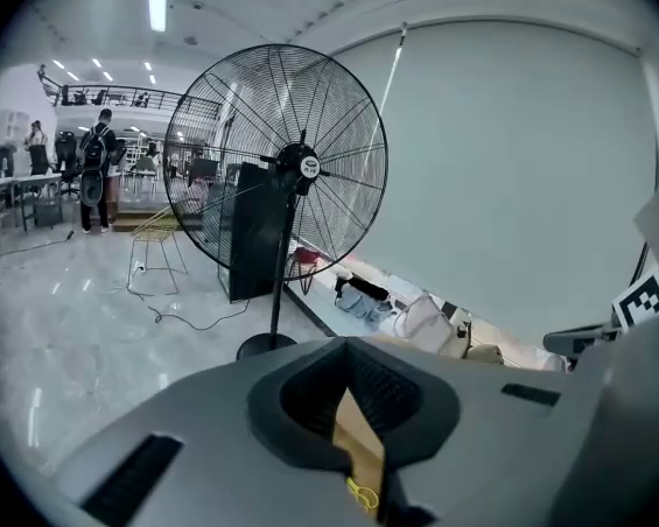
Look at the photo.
> From where this photo was taken, how far away is point x=338, y=296?
1: 608 mm
2: 1113 mm
2
> Estimate the real-world distance between point x=179, y=232 and point x=407, y=177.
1: 16914 mm
2: 5487 mm
3: 3125 mm
4: 9634 mm
3
> Point x=313, y=155 and point x=441, y=252: which is further from the camera?
1: point x=313, y=155
2: point x=441, y=252
2
> As seen in the photo, which lies farther from the camera: point x=281, y=178 or point x=179, y=232?
1: point x=179, y=232
2: point x=281, y=178
1
> What is the direct line distance between point x=338, y=296 and point x=313, y=155?
1: 390 mm
2: 836 mm
3: 3836 mm
4: 1791 mm
2
> i need the depth for point x=407, y=177
1: 911 mm
2: 1826 mm
1
